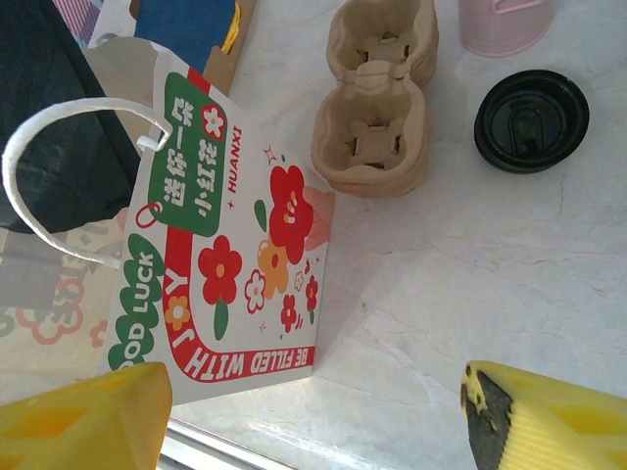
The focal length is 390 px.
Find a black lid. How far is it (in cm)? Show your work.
Location: (532, 119)
Endpoints: (531, 70), (531, 172)
Apparent size = 172 - 70 = 102 px
Actual size ~ 9.3 cm
Distance from the camera = focal length * actual size / apparent size = 390 * 9.3 / 102 = 35.6 cm
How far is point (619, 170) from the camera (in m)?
0.344
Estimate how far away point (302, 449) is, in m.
0.394
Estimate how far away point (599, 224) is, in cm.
34.0
